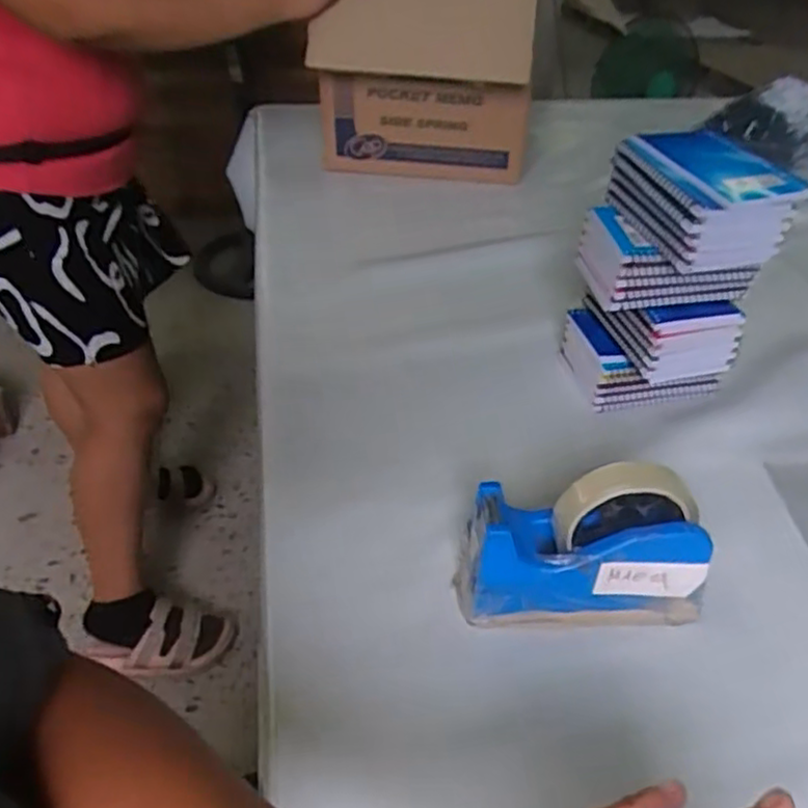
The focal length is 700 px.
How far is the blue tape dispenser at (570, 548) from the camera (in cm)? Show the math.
Edge pixels: (459, 548), (713, 547)
Real span ≈ 16.9 cm
Apparent span = sqrt((713 - 459)^2 + (548 - 547)^2) = 254 px
Depth = focal length * real span / apparent span = 700 * 16.9 / 254 = 46.6 cm
